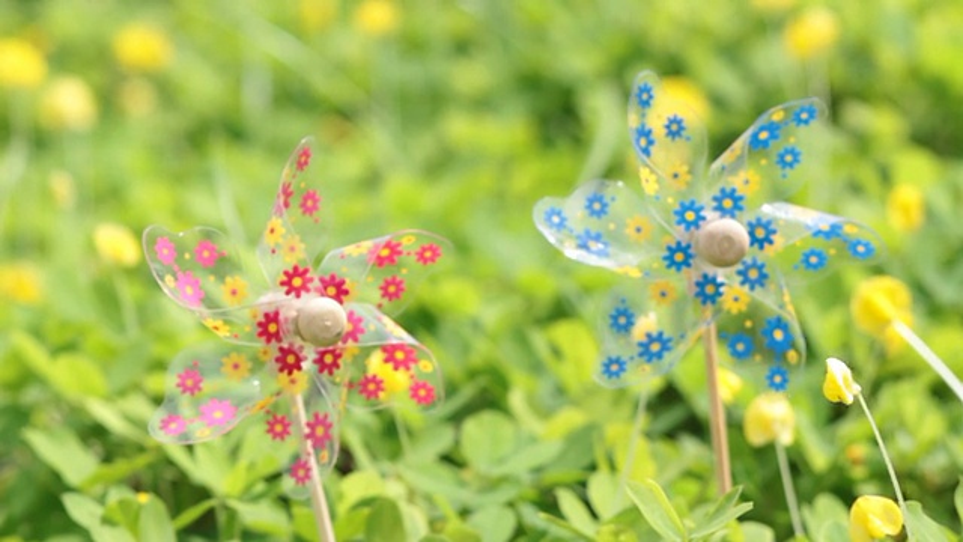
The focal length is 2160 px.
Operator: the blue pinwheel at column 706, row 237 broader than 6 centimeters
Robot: Yes
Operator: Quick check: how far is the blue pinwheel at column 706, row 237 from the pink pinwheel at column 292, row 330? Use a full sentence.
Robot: As the crow flies, the blue pinwheel at column 706, row 237 to the pink pinwheel at column 292, row 330 is 10.9 centimeters.
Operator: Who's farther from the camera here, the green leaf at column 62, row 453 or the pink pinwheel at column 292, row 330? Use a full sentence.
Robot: Between the green leaf at column 62, row 453 and the pink pinwheel at column 292, row 330, the one lying at greater depth is the green leaf.
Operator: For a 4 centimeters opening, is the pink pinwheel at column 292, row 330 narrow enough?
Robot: No
